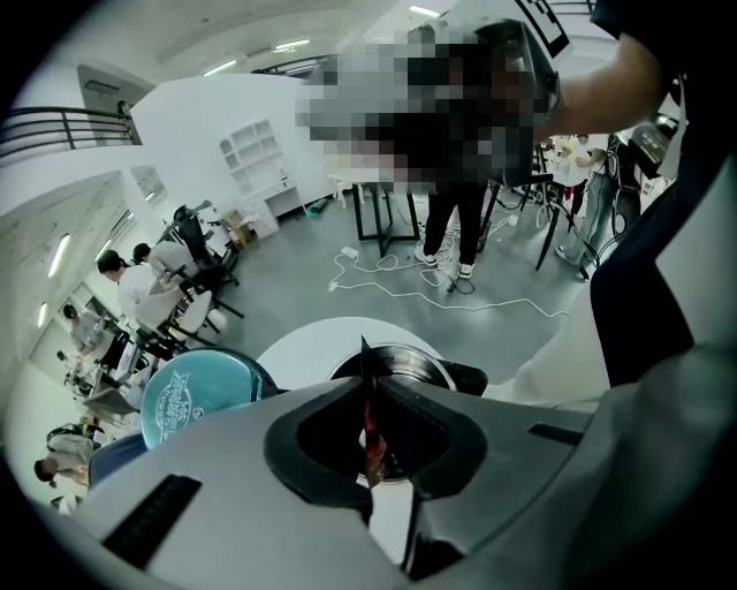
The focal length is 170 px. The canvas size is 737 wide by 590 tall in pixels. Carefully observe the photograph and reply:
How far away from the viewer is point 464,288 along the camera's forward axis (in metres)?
1.295

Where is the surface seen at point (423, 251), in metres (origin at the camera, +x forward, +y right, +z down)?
(1.614, 0.519, -0.388)

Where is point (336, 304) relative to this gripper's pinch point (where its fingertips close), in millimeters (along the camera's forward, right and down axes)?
(1398, -292, 59)

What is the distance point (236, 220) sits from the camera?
2.798m

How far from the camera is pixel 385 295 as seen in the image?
1.453 m

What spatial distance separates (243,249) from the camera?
9.813 ft

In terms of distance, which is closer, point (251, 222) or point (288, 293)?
point (288, 293)

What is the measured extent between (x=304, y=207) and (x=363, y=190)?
4.204ft

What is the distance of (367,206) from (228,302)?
2545mm

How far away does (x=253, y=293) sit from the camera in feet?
6.315

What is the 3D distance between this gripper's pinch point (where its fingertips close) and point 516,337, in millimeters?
1318

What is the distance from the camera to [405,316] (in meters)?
1.278

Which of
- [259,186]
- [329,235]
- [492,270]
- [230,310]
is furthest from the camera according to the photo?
[259,186]

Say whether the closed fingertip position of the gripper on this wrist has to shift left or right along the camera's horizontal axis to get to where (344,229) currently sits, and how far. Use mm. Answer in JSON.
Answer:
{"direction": "left", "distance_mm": 355}

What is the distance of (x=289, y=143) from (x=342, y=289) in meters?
3.373

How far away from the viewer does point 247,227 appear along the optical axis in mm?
3025

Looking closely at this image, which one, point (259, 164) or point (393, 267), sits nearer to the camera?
point (393, 267)

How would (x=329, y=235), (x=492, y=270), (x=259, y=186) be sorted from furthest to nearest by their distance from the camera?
(x=259, y=186), (x=329, y=235), (x=492, y=270)

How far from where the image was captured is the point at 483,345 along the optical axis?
99.3cm

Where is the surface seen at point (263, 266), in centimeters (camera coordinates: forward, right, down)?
(228.9, -153.8, -36.7)

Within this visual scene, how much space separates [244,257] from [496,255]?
3.691 m

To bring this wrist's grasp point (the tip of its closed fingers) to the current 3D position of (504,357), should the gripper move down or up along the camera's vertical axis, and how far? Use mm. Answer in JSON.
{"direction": "down", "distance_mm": 364}

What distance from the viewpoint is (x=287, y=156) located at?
9.065 feet

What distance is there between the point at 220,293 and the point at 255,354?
5.149 ft

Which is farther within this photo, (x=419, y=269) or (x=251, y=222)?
(x=251, y=222)

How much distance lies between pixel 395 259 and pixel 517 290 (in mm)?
1123

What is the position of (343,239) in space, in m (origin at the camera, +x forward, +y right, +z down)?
(2.214, -0.334, -0.695)
